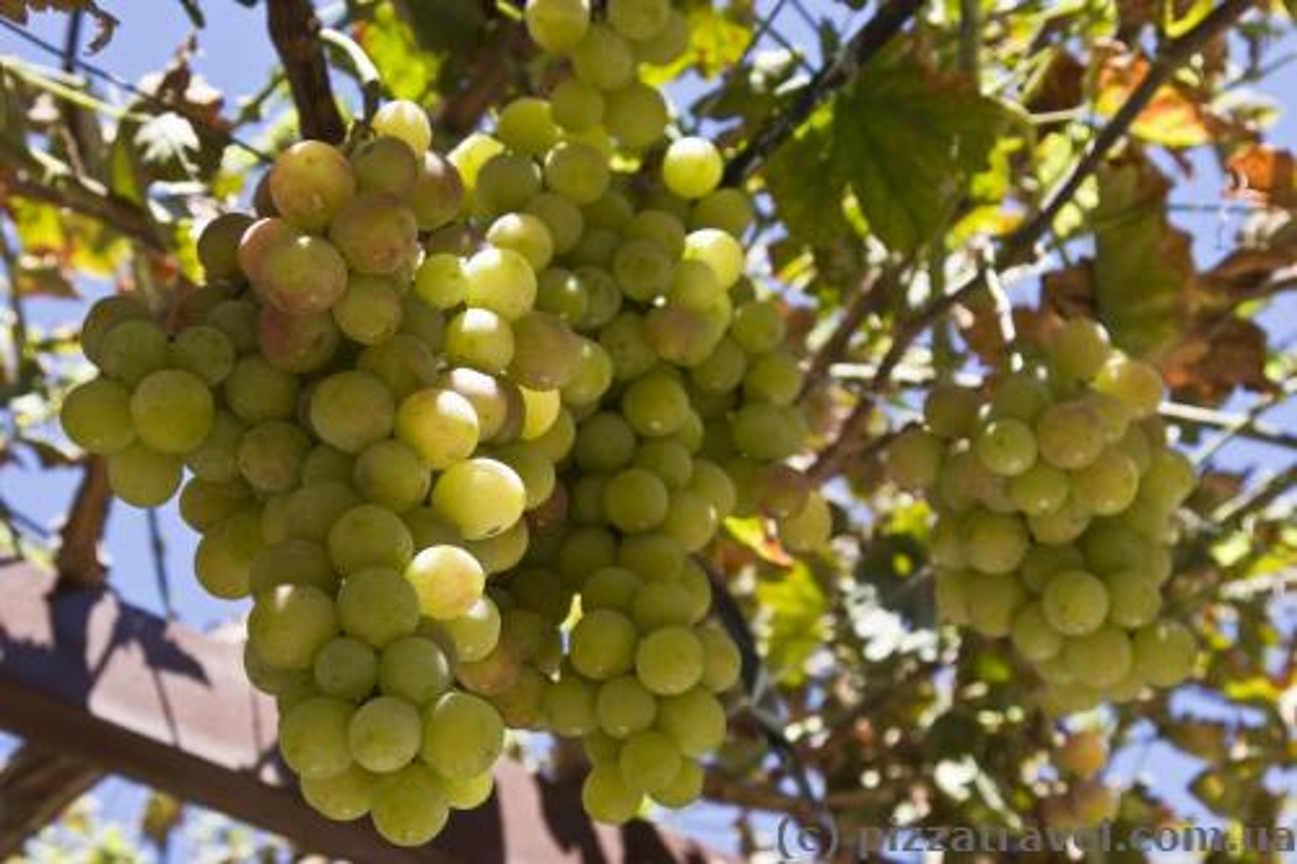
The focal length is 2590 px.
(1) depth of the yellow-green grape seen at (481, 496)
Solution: 28.0 inches
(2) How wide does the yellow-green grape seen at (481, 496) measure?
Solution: 0.8 inches
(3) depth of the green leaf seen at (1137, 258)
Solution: 42.4 inches
